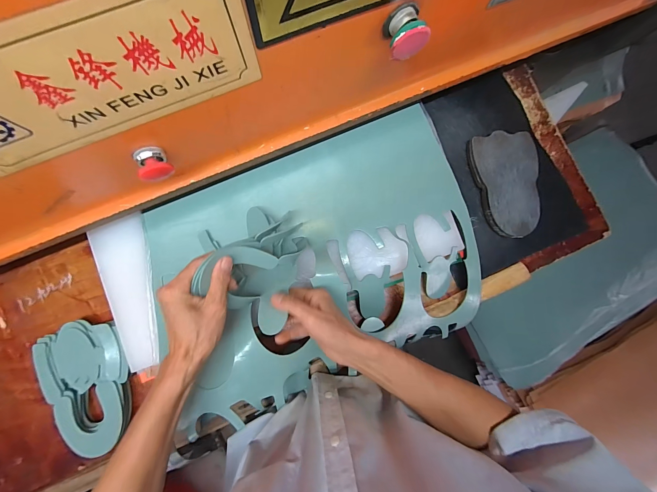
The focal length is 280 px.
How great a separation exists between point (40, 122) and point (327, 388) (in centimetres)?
42.4

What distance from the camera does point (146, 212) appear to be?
0.47 meters

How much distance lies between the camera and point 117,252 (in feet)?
1.59

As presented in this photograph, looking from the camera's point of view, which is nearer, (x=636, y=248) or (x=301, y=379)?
(x=301, y=379)

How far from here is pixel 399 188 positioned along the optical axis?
510 millimetres

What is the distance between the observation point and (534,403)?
1084mm

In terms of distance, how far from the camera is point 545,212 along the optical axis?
53.2 cm

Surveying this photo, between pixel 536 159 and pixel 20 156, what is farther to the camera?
pixel 536 159

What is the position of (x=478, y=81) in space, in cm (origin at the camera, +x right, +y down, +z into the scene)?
(30.6, -33.6, 57.9)

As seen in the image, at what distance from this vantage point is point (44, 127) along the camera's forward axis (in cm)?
24.1

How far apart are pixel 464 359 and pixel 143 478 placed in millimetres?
1372

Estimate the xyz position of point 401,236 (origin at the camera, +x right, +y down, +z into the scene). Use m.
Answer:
(0.126, -0.015, 0.490)

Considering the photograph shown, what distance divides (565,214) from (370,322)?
1.426ft

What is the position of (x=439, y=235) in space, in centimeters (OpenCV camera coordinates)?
(19.8, -1.8, 50.7)

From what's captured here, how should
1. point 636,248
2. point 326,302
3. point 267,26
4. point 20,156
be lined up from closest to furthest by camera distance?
point 267,26, point 20,156, point 326,302, point 636,248

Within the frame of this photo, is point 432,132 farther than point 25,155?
Yes

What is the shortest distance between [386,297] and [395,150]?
0.27 m

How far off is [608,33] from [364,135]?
0.58m

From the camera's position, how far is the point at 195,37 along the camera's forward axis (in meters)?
0.22

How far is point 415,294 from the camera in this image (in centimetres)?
47.8

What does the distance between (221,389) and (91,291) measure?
31.6 centimetres

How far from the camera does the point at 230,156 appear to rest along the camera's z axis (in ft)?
1.37

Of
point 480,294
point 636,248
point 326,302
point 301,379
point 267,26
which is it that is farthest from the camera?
point 636,248
